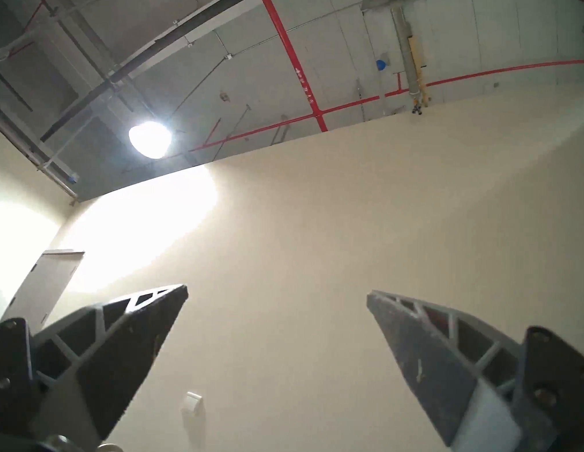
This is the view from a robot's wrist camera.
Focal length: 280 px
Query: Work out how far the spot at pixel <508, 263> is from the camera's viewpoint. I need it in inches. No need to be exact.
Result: 34 in
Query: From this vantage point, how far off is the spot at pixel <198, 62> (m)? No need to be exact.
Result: 4.11 m
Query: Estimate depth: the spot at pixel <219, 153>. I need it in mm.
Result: 5340 mm
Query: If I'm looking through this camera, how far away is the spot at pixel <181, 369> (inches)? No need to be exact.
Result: 47 in
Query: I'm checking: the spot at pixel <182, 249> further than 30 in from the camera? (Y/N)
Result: Y
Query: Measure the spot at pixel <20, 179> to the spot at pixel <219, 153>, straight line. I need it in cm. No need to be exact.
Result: 329 cm
